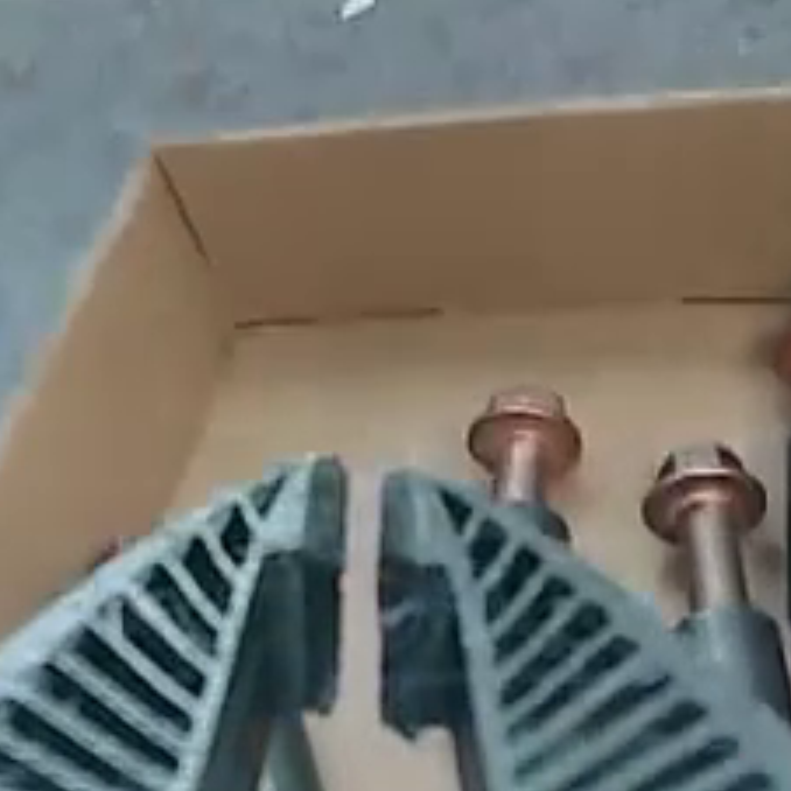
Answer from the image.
From this photo, how wide is the copper bolt near (x=526, y=442)? -> 1.7 cm
Range to the copper bolt near (x=526, y=442)? -> 28.9 cm
Find the depth of the cardboard box near (x=295, y=288). -> 34.0 cm
